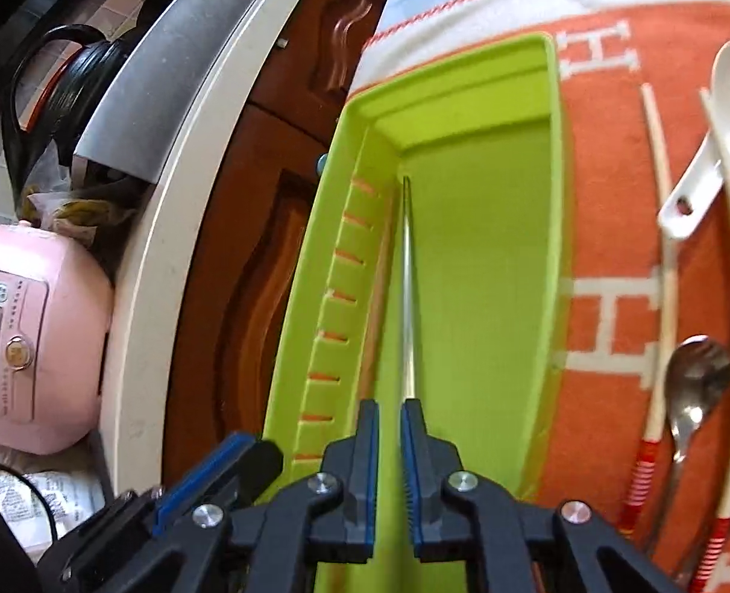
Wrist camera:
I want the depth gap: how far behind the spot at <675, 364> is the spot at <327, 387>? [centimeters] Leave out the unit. 9.2
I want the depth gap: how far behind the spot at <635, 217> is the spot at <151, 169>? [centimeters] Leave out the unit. 16.6
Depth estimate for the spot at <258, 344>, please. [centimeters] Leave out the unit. 32.4
